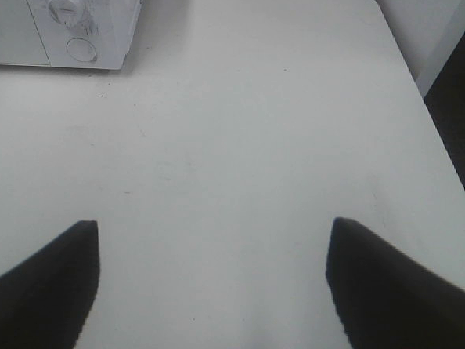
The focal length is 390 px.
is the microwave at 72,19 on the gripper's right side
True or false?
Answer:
False
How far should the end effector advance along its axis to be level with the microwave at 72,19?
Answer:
36.4 cm
